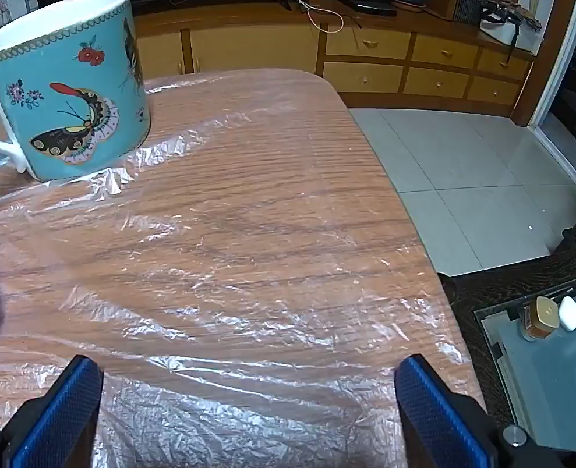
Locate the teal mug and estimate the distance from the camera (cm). (x=69, y=90), 13 centimetres
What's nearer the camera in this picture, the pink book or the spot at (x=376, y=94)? I can't spot any pink book.
